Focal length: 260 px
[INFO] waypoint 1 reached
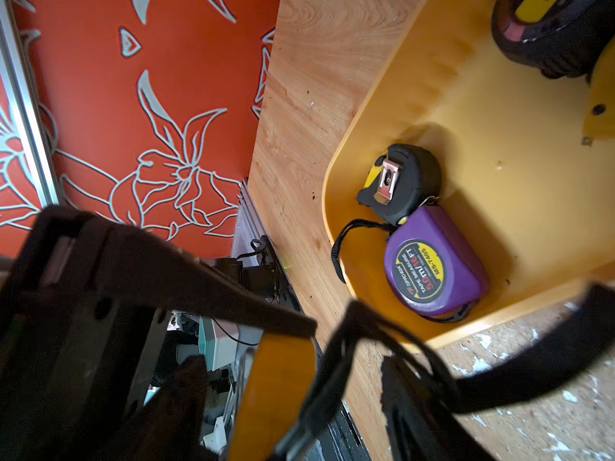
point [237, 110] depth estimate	0.601m
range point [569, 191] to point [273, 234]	0.443m
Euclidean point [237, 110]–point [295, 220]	0.324m
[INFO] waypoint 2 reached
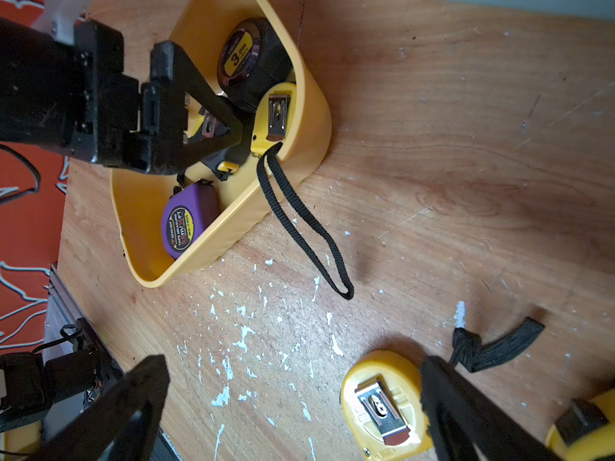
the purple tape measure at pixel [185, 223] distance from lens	0.256m
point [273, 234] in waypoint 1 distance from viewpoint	0.537m
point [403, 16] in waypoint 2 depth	0.181m
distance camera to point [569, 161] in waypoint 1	0.156m
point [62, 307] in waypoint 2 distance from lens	0.549m
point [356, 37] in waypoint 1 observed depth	0.304m
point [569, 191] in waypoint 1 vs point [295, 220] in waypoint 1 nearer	point [569, 191] in waypoint 1
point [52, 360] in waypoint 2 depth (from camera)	0.400m
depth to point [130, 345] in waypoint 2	0.386m
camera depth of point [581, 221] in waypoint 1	0.153m
